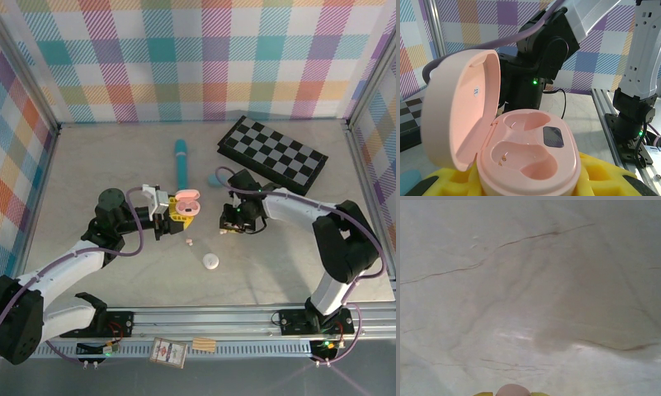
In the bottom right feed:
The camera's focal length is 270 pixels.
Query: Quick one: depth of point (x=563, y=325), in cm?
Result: 11 cm
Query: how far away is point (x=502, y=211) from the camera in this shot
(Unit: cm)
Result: 11 cm
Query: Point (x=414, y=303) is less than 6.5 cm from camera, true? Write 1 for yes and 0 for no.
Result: 0
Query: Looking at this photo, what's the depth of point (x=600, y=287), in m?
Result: 0.10 m
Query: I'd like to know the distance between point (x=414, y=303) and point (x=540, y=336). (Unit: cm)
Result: 7 cm
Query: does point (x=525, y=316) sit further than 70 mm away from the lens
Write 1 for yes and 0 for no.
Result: 1
